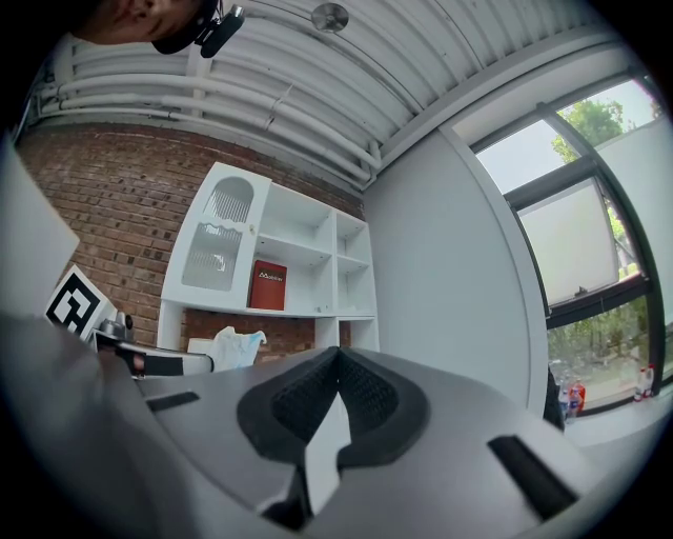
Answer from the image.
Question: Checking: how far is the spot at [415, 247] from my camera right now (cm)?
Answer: 113cm

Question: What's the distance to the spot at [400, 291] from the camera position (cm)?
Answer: 116cm

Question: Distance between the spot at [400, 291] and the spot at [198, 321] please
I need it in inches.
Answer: 51in

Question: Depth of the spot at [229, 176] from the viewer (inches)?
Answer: 24in

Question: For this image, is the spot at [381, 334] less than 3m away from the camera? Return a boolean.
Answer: true

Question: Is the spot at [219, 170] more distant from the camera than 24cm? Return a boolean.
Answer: true

